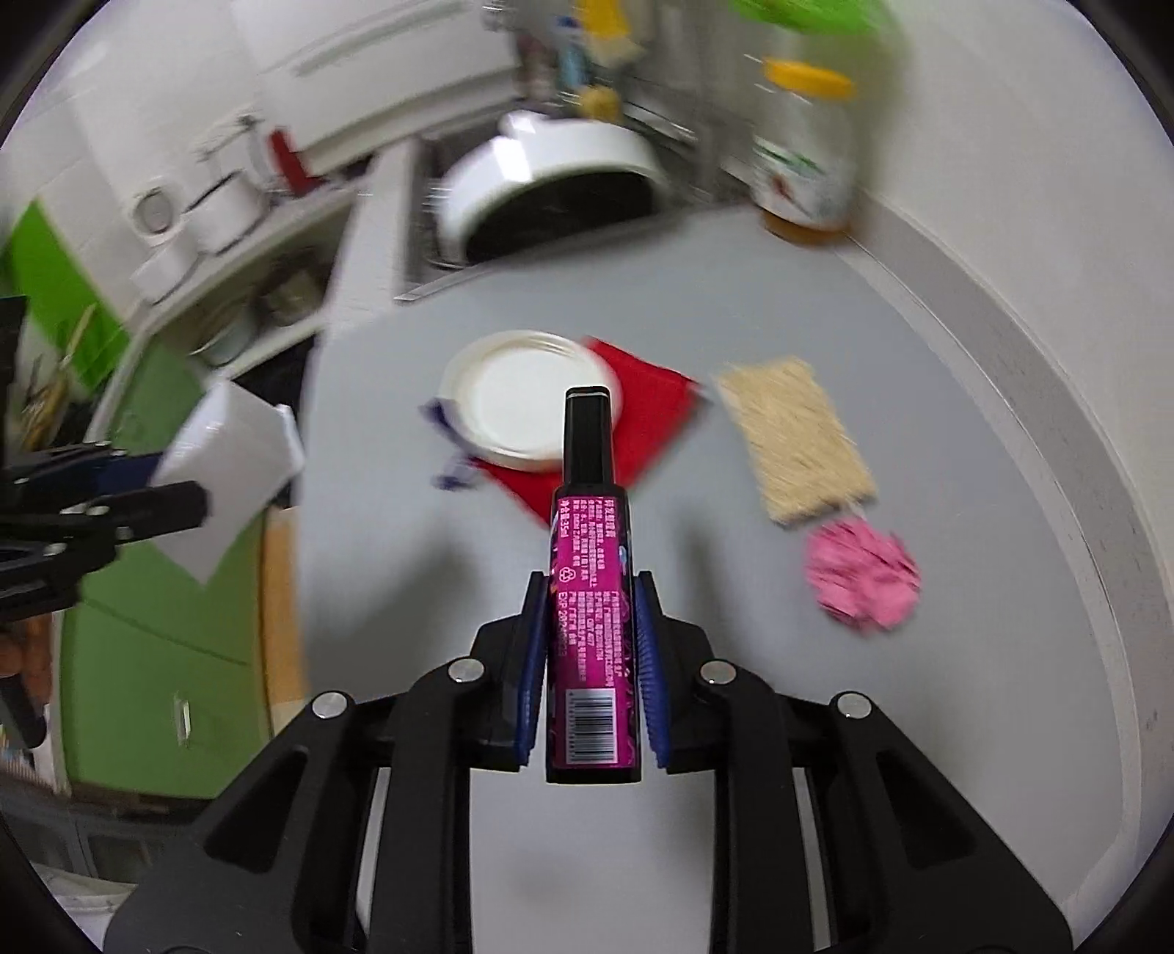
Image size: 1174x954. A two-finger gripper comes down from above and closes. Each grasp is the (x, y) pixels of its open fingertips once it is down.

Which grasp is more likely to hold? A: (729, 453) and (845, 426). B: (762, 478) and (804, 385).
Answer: A

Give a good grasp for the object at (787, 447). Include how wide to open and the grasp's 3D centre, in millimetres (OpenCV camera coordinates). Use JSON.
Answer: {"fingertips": [[726, 452], [846, 424]], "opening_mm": 84, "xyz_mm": [121, -22, 250]}

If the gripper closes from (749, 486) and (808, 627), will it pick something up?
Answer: No

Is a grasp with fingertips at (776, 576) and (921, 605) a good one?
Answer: Yes

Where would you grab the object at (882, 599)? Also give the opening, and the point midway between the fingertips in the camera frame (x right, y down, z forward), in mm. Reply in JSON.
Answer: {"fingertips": [[811, 517], [894, 644]], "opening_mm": 85, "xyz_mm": [138, 54, 200]}

